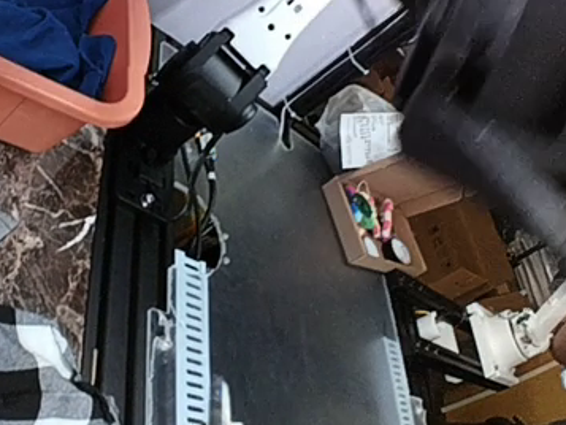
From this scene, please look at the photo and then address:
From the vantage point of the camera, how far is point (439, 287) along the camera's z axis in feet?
6.77

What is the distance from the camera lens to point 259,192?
680mm

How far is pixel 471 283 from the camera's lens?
2.05 m

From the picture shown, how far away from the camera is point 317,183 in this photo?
82.0 centimetres

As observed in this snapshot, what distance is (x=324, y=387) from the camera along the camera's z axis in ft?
1.92

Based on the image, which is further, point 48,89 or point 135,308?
point 135,308

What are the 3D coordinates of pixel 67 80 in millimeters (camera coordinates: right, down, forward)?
(-169, -104, 397)

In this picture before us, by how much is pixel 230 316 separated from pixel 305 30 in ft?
1.36

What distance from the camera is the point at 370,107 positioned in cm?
81.0

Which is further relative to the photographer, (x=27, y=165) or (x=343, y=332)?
(x=343, y=332)

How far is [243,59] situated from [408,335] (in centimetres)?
52.2

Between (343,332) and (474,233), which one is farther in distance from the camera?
(474,233)

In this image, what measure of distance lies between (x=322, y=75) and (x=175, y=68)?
37.0cm

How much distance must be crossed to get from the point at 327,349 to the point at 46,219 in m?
0.36

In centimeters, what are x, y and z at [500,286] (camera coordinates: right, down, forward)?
(91.2, 31.7, 215.9)

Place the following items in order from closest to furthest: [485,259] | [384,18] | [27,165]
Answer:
[27,165], [384,18], [485,259]

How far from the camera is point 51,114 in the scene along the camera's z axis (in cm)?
36.1

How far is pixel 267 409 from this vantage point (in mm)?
499

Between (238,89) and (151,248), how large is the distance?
163 mm

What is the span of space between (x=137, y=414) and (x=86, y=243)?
0.15m

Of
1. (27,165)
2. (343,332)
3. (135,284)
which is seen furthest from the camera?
(343,332)

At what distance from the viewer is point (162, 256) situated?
1.617 feet

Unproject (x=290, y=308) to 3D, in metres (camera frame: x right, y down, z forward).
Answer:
(0.010, 0.108, 0.609)
